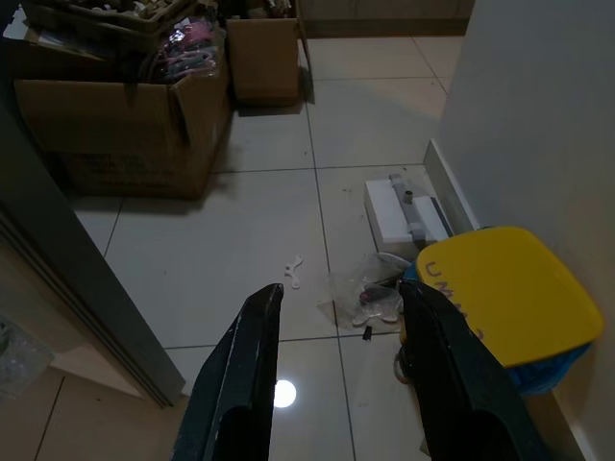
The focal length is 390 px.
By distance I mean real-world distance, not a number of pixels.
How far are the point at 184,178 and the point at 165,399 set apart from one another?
57.0 centimetres

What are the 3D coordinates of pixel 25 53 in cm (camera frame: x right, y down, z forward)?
(-62.5, -38.4, 86.8)

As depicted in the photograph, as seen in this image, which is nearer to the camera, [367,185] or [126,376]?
[126,376]

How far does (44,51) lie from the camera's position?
0.869 m

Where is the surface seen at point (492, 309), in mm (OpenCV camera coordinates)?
(282, 127, 585)

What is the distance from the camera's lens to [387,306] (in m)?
0.882

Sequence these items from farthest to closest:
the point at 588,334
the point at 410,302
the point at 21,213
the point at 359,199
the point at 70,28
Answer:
1. the point at 359,199
2. the point at 70,28
3. the point at 588,334
4. the point at 21,213
5. the point at 410,302

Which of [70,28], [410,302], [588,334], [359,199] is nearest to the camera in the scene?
[410,302]

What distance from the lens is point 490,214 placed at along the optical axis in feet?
2.873

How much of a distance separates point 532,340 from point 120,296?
0.566 m

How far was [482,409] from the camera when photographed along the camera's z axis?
0.217ft

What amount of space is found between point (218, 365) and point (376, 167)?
3.869 feet

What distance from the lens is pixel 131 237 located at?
1.017 meters

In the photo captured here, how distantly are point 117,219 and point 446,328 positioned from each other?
3.668 ft

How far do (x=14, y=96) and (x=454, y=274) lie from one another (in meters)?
1.039

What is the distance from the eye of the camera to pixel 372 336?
33.88 inches

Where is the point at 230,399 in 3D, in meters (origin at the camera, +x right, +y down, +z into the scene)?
(-0.014, 0.031, 0.069)

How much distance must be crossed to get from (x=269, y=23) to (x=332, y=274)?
0.803m

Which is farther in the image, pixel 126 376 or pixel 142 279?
pixel 142 279

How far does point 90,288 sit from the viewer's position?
0.432 meters

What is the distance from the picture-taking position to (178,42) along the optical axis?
0.918 m

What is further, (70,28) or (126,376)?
(70,28)

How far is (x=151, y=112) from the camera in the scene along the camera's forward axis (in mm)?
897
